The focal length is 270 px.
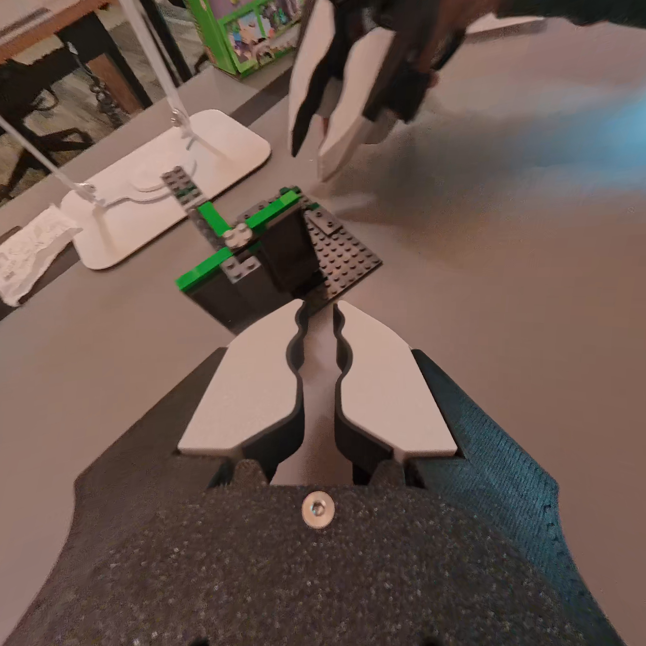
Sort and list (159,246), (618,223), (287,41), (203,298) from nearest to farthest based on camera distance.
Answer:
(203,298) → (618,223) → (159,246) → (287,41)

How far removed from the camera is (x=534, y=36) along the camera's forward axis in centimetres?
30.2

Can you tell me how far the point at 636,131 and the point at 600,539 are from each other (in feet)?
0.981

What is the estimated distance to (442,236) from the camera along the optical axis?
8.30 inches

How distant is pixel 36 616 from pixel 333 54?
0.279 metres

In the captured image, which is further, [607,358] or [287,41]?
[287,41]

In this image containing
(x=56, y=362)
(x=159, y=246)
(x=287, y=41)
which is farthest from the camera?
(x=287, y=41)

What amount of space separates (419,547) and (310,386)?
0.448 feet

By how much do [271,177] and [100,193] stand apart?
206mm

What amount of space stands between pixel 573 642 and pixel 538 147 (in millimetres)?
313

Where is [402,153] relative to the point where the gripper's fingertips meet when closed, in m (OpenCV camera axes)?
(0.077, -0.153, 0.115)

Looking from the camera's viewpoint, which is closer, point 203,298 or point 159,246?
point 203,298

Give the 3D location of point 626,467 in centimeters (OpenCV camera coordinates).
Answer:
(14.9, 7.1, 13.3)

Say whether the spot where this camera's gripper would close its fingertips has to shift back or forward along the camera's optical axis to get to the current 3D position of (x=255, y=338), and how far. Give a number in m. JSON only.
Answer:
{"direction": "back", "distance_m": 0.045}

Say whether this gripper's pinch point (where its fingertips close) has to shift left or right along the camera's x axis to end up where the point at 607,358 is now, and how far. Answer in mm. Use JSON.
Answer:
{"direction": "right", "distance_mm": 163}

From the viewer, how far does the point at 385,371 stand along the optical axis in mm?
86

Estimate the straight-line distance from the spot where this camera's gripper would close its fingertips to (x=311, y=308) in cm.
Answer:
5.6

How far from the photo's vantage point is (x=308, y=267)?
191 mm

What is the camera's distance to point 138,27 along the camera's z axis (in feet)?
0.811

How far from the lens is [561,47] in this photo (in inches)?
11.20

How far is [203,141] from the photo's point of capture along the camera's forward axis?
326 mm

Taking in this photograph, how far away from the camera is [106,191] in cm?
31.4

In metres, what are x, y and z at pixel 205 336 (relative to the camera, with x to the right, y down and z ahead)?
(-0.091, 0.010, 0.210)

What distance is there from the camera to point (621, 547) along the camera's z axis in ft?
0.398

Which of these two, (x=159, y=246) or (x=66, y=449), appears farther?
(x=159, y=246)

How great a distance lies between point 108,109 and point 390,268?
5.389ft

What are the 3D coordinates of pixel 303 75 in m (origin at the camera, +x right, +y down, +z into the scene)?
(-0.014, -0.183, 0.200)
